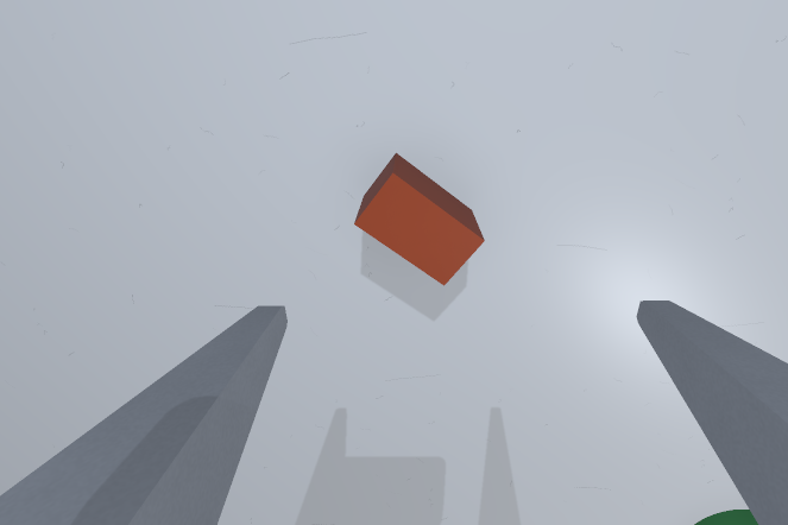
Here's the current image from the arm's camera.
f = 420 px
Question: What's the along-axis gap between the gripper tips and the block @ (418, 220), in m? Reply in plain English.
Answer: Counting only the direction the gripper points, the block @ (418, 220) is ahead of the jaw tips by 0.103 metres.

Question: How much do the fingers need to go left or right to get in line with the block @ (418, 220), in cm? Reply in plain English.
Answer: The side-to-side move that centers the gripper on the block @ (418, 220) is 1.1 centimetres left.

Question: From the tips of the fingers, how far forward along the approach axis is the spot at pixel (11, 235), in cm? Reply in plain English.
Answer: Moving straight along its axis, the tool tip reaches the level of the spot at pixel (11, 235) after 14.6 centimetres.

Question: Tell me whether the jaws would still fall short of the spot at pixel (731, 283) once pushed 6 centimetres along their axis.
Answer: yes

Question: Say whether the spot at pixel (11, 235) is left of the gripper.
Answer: yes

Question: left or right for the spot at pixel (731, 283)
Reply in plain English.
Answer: For alignment with the spot at pixel (731, 283), the direction of travel is right.

